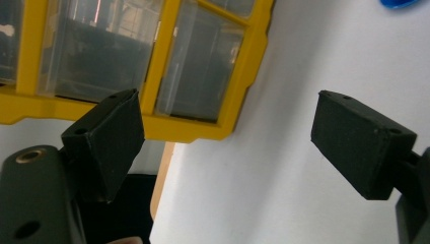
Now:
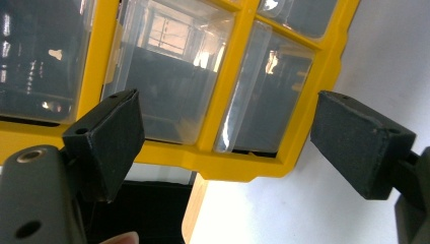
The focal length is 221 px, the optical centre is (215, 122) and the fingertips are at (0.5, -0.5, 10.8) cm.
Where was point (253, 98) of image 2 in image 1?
[186, 68]
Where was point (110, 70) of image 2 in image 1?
[47, 34]
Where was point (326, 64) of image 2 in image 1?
[252, 38]
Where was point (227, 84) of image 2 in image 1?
[162, 55]
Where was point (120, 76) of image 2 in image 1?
[57, 40]
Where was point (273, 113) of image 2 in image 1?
[209, 82]
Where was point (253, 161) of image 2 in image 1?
[192, 123]
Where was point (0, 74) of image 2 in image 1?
out of view
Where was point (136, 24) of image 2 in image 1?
out of view
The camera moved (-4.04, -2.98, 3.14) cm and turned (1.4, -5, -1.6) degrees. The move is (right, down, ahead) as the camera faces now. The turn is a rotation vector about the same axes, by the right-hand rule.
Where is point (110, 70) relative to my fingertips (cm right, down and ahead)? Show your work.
Same point in image 1: (47, 34)
Lens distortion: small
With the camera's turn undone = (47, 34) rotated by (-1.4, 5, 1.6) degrees = (79, 41)
Shift in x = 79 - 110 = -31 px
Pixels from centre = 79 - 215 = -136 px
Depth = (focal length * move right - pixels from centre * move ahead) / shift = (221 * (-4.04) - (-136) * 3.14) / (-31) = (-892.84 - (-427.04)) / (-31) = -465.8 / (-31) = 15.0 cm
Right of the camera = (x - centre x) * depth / focal length = (110 - 215) * 15.0 / 221 = -7.1 cm
Down from the camera = (y - centre y) * depth / focal length = (70 - 122) * 15.0 / 221 = -3.5 cm
From the fingertips = (right, down, depth) - fingertips = (-7.1, -3.5, 15.0) - (0.5, -0.5, 10.8) = (-7.6, -3.0, 4.2) cm
Would closing now pinch that exact spot? no
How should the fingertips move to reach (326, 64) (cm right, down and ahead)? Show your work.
Same point in image 1: (252, 38)
Lens distortion: small
With the camera's turn undone = (252, 38) rotated by (-1.4, 5, 1.6) degrees = (274, 44)
Shift in x = 274 - 326 = -52 px
Pixels from centre = 274 - 215 = 59 px
Depth = (focal length * move right - pixels from centre * move ahead) / shift = (221 * (-4.04) - 59 * 3.14) / (-52) = (-892.84 - 185.26) / (-52) = -1078.1 / (-52) = 20.7 cm
Right of the camera = (x - centre x) * depth / focal length = (326 - 215) * 20.7 / 221 = 10.4 cm
Down from the camera = (y - centre y) * depth / focal length = (64 - 122) * 20.7 / 221 = -5.4 cm
From the fingertips = (right, down, depth) - fingertips = (10.4, -5.4, 20.7) - (0.5, -0.5, 10.8) = (9.9, -4.9, 9.9) cm
Would closing now pinch that exact spot? no
